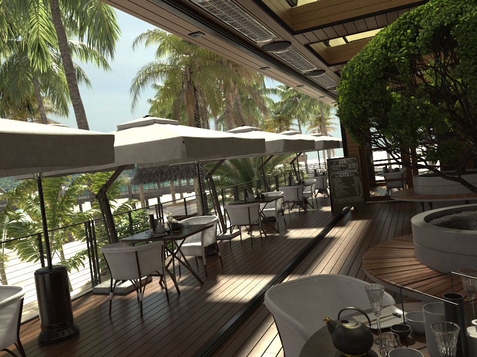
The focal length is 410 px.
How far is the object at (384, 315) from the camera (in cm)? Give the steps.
Endpoints: (360, 322), (401, 310)
Actual size ≈ 19.7 cm
Apparent size = sqrt((401 - 360)^2 + (322 - 310)^2) = 43 px
Depth = focal length * actual size / apparent size = 410 * 19.7 / 43 = 187.8 cm
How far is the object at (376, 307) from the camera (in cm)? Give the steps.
Endpoints: (365, 286), (379, 340)
Actual size ≈ 23.3 cm
Apparent size = sqrt((379 - 365)^2 + (340 - 286)^2) = 56 px
Depth = focal length * actual size / apparent size = 410 * 23.3 / 56 = 170.6 cm
